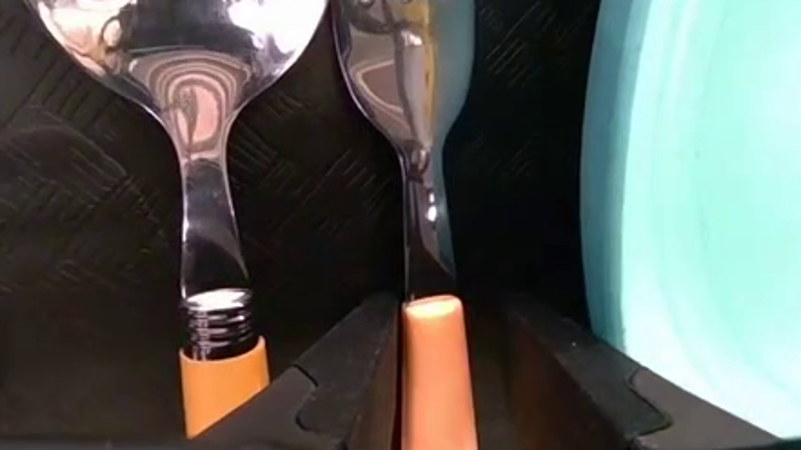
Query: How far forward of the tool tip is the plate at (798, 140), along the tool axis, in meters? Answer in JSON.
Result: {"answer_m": 0.017}
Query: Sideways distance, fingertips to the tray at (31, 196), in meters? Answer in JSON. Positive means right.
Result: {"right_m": -0.064}
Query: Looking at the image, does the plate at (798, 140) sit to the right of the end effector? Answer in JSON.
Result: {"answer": true}
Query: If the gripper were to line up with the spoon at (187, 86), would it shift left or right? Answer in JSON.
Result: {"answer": "left"}
